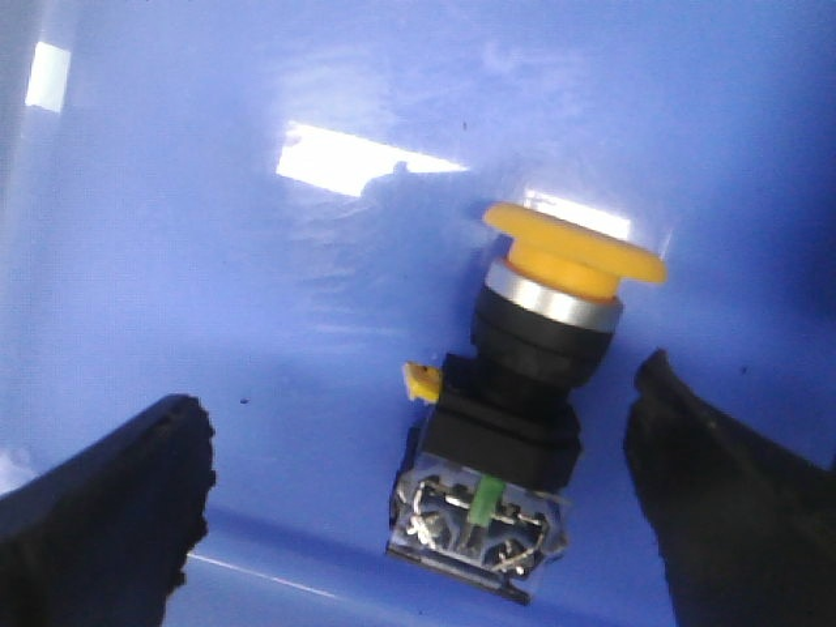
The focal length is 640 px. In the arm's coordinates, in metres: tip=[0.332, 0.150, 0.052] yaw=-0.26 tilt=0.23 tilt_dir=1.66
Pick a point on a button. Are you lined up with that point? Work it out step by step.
Button: pixel (521, 405)
Going straight down, the gripper lands at: (422, 432)
Error right in the image ≈ 0.020 m
Error up in the image ≈ 0.006 m
Image right, in the arm's axes = (cos(yaw), sin(yaw)) = (cos(-0.26), sin(-0.26)) = (0.966, -0.257)
Image up, in the arm's axes = (-sin(yaw), cos(yaw)) = (0.257, 0.966)
Move = error right * image right + error up * image up = 0.020 * (0.966, -0.257) + 0.006 * (0.257, 0.966) = (0.021, 0.001) m
Goal = tip + move = (0.332, 0.150) + (0.021, 0.001) = (0.353, 0.151) m
Distance to move = sqrt(0.021^2 + 0.001^2) = 0.021 m
Lined up (within 0.02 m)? 0.021 >= 0.02, so no
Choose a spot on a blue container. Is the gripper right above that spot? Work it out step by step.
Blue container: pixel (261, 261)
Going straight down, the gripper lands at: (422, 432)
Error right in the image ≈ -0.043 m
Error up in the image ≈ 0.031 m
Image right, in the arm's axes = (cos(yaw), sin(yaw)) = (cos(-0.26), sin(-0.26)) = (0.966, -0.257)
Image up, in the arm's axes = (-sin(yaw), cos(yaw)) = (0.257, 0.966)
Move = error right * image right + error up * image up = -0.043 * (0.966, -0.257) + 0.031 * (0.257, 0.966) = (-0.034, 0.041) m
Goal = tip + move = (0.332, 0.150) + (-0.034, 0.041) = (0.298, 0.191) m
Distance to move = sqrt((-0.034)^2 + 0.041^2) = 0.053 m
Lined up (within 0.02 m)? 0.053 >= 0.02, so no
